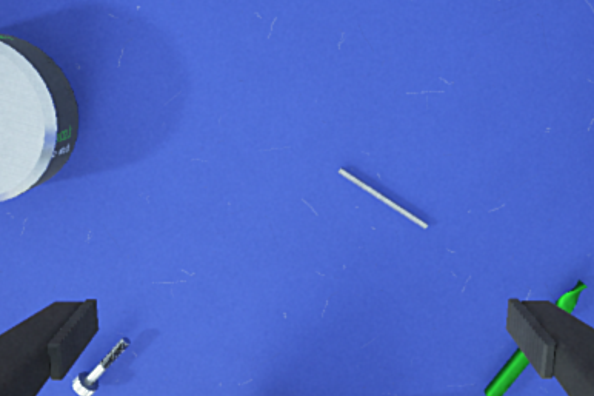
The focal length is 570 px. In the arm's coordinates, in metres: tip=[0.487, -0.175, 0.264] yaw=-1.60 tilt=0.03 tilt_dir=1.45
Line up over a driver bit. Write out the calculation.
Driver bit: at (382, 198)
Going straight down, the gripper lands at: (314, 156)
Offset right in the image: about 0.038 m
Offset up in the image: about -0.022 m
Image right, in the arm's axes = (cos(yaw), sin(yaw)) = (cos(-1.60), sin(-1.60)) = (-0.029, -1.000)
Image up, in the arm's axes = (-sin(yaw), cos(yaw)) = (1.000, -0.029)
Move = offset right * image right + offset up * image up = 0.038 * (-0.029, -1.000) + (-0.022) * (1.000, -0.029) = (-0.023, -0.037) m
Target = tip + move = (0.487, -0.175) + (-0.023, -0.037) = (0.464, -0.212) m
Distance to move = sqrt((-0.023)^2 + (-0.037)^2) = 0.044 m
Lined up before moving (within 0.02 m)? 0.044 >= 0.02, so no
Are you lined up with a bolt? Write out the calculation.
Bolt: at (91, 379)
Going straight down, the gripper lands at: (314, 156)
Offset right in the image: about -0.129 m
Offset up in the image: about -0.131 m
Image right, in the arm's axes = (cos(yaw), sin(yaw)) = (cos(-1.60), sin(-1.60)) = (-0.029, -1.000)
Image up, in the arm's axes = (-sin(yaw), cos(yaw)) = (1.000, -0.029)
Move = offset right * image right + offset up * image up = -0.129 * (-0.029, -1.000) + (-0.131) * (1.000, -0.029) = (-0.127, 0.133) m
Target = tip + move = (0.487, -0.175) + (-0.127, 0.133) = (0.360, -0.042) m
Distance to move = sqrt((-0.127)^2 + 0.133^2) = 0.184 m
Lined up (within 0.02 m)? 0.184 >= 0.02, so no
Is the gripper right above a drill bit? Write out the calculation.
Drill bit: at (517, 359)
Going straight down, the gripper lands at: (314, 156)
Offset right in the image: about 0.117 m
Offset up in the image: about -0.116 m
Image right, in the arm's axes = (cos(yaw), sin(yaw)) = (cos(-1.60), sin(-1.60)) = (-0.029, -1.000)
Image up, in the arm's axes = (-sin(yaw), cos(yaw)) = (1.000, -0.029)
Move = offset right * image right + offset up * image up = 0.117 * (-0.029, -1.000) + (-0.116) * (1.000, -0.029) = (-0.119, -0.114) m
Target = tip + move = (0.487, -0.175) + (-0.119, -0.114) = (0.368, -0.289) m
Distance to move = sqrt((-0.119)^2 + (-0.114)^2) = 0.165 m
Lined up (within 0.02 m)? 0.165 >= 0.02, so no
